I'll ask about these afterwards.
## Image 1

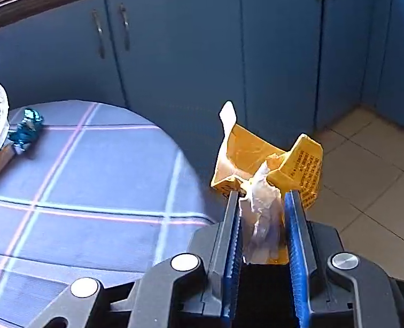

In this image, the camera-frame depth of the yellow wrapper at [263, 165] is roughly one hundred thirty-seven millimetres.
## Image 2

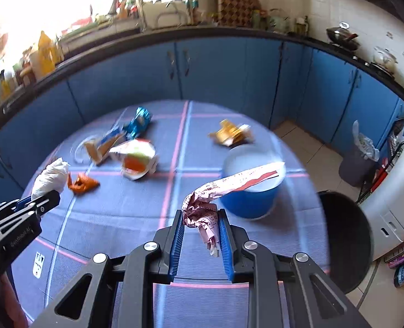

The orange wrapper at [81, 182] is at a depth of two hundred twenty-seven millimetres.
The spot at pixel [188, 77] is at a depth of five hundred ninety-seven millimetres.
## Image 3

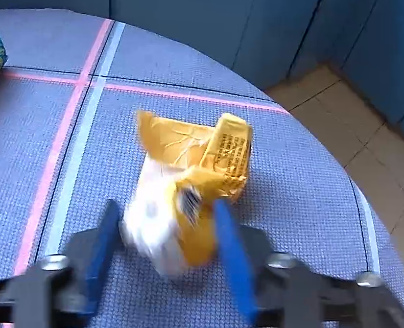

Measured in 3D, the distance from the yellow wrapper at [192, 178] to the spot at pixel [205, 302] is fifty-four millimetres.
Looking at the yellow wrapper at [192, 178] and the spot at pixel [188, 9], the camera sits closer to the yellow wrapper at [192, 178].
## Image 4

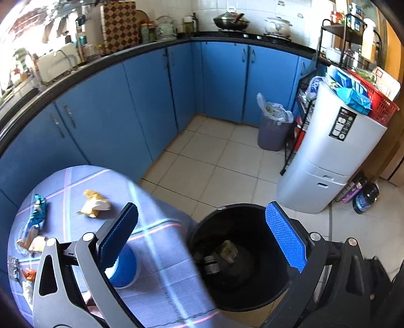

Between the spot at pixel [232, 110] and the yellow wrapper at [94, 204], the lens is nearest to the yellow wrapper at [94, 204].
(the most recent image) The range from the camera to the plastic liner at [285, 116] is nine hundred fifty millimetres.
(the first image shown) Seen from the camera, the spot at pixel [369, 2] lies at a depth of one thousand one hundred two millimetres.
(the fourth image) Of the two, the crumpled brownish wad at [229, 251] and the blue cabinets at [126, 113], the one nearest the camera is the crumpled brownish wad.
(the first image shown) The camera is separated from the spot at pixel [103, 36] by six hundred eighty-one millimetres.
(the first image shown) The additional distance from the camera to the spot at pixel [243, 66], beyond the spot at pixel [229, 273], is eight hundred sixty-nine millimetres.
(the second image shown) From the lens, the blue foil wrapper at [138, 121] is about three hundred three millimetres away.
